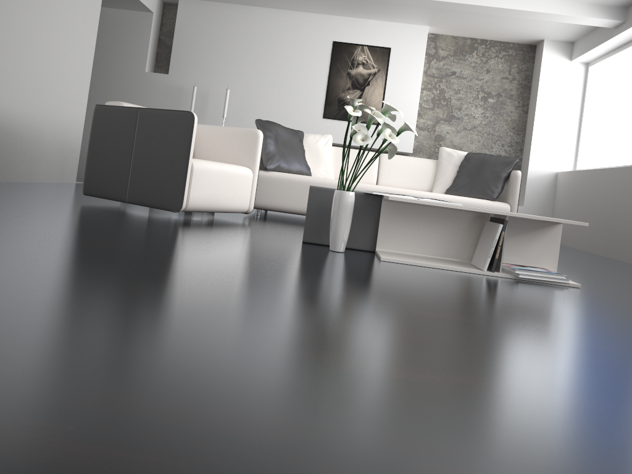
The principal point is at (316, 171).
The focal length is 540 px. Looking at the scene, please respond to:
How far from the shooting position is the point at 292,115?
22.9ft

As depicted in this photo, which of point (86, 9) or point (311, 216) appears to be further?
point (86, 9)

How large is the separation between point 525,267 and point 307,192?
6.86ft

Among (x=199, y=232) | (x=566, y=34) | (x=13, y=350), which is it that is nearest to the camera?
(x=13, y=350)

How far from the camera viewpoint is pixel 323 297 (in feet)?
5.24

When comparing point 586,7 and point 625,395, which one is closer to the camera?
point 625,395

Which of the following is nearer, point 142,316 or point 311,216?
point 142,316

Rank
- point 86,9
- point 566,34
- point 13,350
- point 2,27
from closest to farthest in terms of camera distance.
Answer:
point 13,350 → point 2,27 → point 86,9 → point 566,34

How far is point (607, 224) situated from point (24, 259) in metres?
5.24

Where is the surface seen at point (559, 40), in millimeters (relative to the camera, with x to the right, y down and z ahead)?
(3035, -1638, 6775)

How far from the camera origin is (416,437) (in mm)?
753

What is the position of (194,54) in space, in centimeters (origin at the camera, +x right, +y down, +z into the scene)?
(-158, -153, 708)

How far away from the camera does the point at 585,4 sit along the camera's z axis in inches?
216

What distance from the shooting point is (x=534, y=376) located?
3.62 ft

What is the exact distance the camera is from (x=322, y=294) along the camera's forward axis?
1640mm

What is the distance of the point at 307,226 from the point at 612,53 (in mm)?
4920

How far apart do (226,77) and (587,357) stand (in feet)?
20.4

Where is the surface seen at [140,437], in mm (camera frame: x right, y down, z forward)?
(-210, 319, 651)

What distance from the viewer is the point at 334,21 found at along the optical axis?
6.98 metres

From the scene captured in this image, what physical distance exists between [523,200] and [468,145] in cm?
97

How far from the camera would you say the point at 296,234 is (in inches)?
132

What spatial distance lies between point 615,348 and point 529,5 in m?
4.82

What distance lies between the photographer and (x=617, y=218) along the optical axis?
5116 mm
